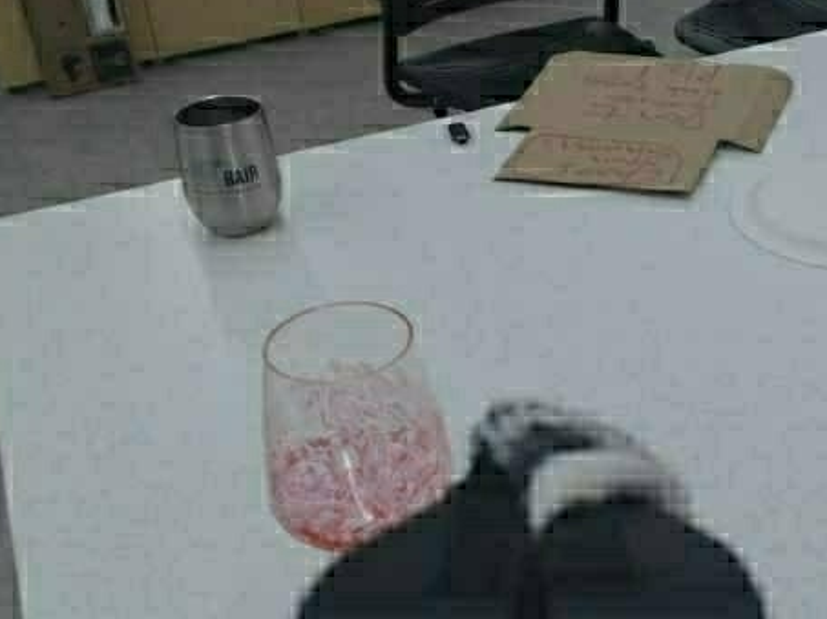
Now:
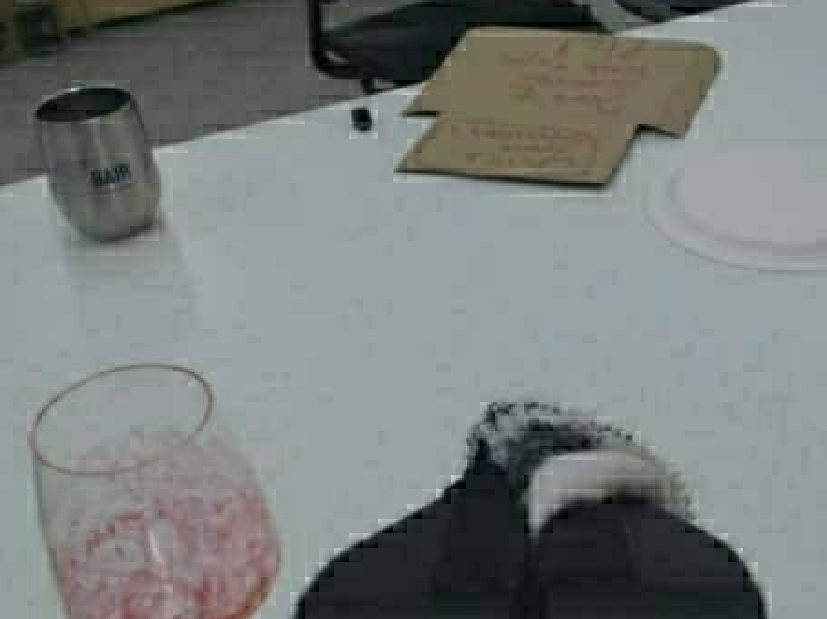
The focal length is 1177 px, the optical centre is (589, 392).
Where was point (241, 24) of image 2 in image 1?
[305, 58]
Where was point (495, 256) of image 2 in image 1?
[591, 255]
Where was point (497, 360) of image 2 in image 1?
[599, 345]
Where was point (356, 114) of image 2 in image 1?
[454, 128]
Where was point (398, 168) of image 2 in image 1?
[495, 177]
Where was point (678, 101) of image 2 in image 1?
[754, 119]
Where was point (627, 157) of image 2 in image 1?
[709, 169]
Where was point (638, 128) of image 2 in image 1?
[718, 143]
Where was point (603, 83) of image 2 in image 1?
[683, 103]
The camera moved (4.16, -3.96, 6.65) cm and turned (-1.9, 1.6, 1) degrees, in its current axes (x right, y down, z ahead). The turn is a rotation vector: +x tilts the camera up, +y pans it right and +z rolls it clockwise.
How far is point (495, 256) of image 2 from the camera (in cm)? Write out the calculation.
Same point in image 1: (591, 255)
Lens distortion: small
Corrected for the turn = (591, 255) rotated by (1.9, -1.6, -1) degrees = (555, 215)
Disparity in x = 555 - 495 = 60 px
Pixels from centre = 555 - 589 = -34 px
Depth = (focal length * move right - pixels from centre * move ahead) / disparity = (1177 * 4.16 - (-34) * 6.65) / 60 = (4896.32 - (-226.1)) / 60 = 5122.42 / 60 = 85.4 cm
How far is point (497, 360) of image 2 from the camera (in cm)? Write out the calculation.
Same point in image 1: (599, 345)
Lens distortion: small
Corrected for the turn = (599, 345) rotated by (1.9, -1.6, -1) degrees = (565, 306)
Disparity in x = 565 - 497 = 68 px
Pixels from centre = 565 - 589 = -24 px
Depth = (focal length * move right - pixels from centre * move ahead) / disparity = (1177 * 4.16 - (-24) * 6.65) / 68 = (4896.32 - (-159.6)) / 68 = 5055.92 / 68 = 74.4 cm
